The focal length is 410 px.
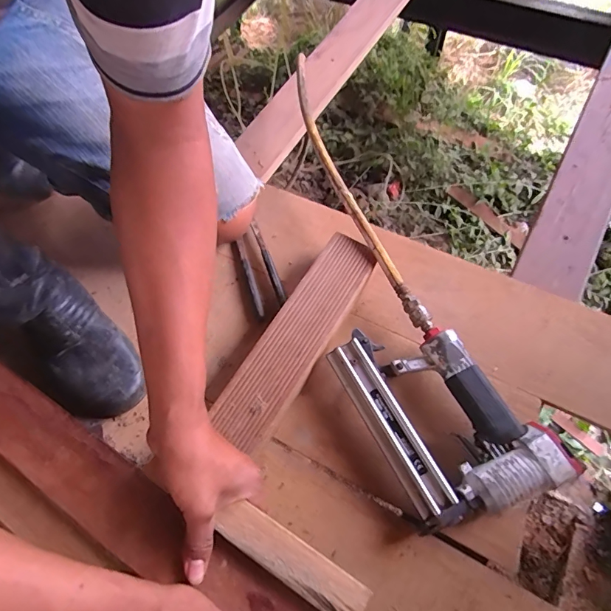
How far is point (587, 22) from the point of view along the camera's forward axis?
103.8cm

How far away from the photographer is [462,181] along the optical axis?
191.2 cm

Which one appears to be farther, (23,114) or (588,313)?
(588,313)

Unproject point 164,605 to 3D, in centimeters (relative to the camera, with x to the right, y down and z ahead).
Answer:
(-10.6, 22.6, 29.4)

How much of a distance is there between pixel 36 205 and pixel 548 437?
2.574ft

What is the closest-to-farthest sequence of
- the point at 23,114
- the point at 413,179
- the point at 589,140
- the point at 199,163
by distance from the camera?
the point at 199,163, the point at 23,114, the point at 589,140, the point at 413,179

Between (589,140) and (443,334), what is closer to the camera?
(443,334)

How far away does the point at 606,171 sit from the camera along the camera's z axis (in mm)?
663

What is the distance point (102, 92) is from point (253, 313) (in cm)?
29.6

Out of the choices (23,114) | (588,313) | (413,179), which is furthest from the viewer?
(413,179)

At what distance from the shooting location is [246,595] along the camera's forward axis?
0.327 meters

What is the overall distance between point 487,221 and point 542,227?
132.9 cm

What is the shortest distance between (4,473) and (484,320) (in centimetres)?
57.6

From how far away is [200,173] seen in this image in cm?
32.6

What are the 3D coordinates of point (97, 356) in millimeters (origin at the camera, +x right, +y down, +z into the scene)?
(-254, 63, 487)

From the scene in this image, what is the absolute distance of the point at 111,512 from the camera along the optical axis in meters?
0.357

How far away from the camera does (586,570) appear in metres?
1.192

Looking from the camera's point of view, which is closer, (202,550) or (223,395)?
(202,550)

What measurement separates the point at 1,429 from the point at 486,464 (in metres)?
0.493

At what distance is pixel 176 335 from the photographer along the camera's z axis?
32.9 cm

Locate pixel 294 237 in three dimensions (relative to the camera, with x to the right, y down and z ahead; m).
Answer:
(-0.018, -0.099, 0.614)

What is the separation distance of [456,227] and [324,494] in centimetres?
163.4

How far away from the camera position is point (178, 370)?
33.1cm
